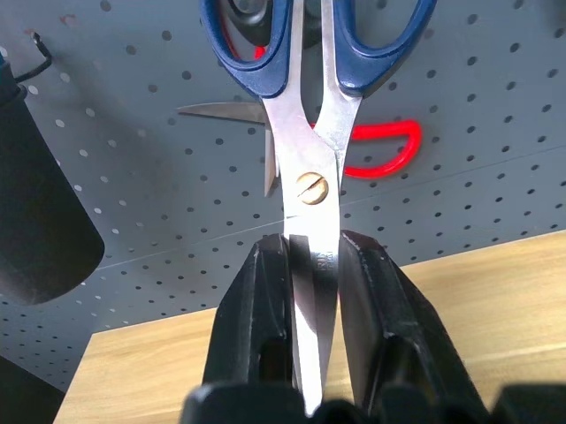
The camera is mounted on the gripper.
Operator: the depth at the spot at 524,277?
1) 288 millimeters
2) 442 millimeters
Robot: 1
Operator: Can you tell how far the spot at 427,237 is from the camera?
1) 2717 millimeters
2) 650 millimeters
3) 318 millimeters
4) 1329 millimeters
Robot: 3
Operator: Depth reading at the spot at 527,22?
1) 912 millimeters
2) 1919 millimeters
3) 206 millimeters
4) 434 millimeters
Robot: 3
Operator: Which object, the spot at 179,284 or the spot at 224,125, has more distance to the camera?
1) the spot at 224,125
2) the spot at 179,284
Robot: 2
